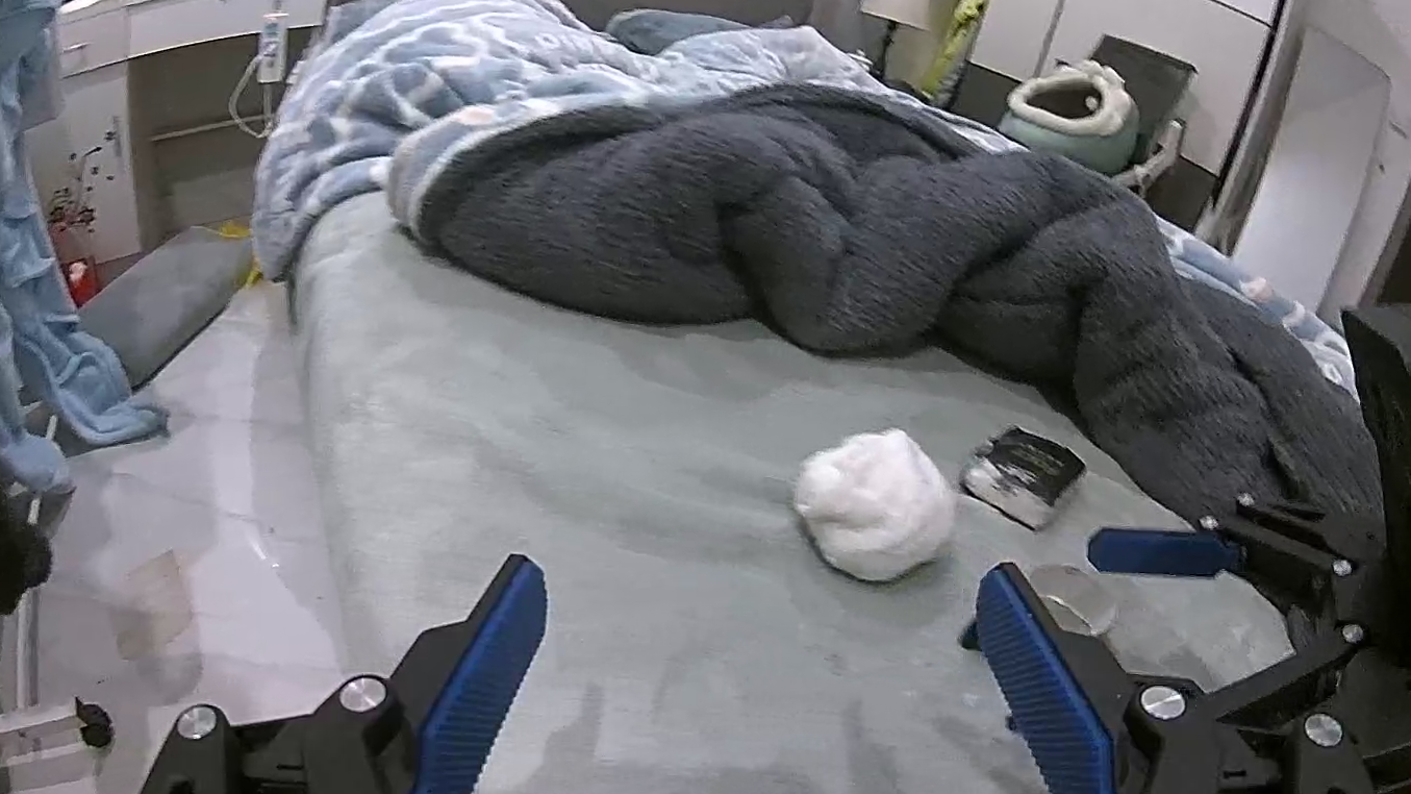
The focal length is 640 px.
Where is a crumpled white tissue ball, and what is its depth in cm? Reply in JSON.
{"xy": [876, 503], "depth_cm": 24.9}
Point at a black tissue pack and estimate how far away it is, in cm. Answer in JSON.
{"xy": [1025, 474], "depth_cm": 32.1}
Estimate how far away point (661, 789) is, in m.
0.176
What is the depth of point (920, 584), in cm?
26.8
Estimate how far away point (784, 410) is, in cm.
35.7
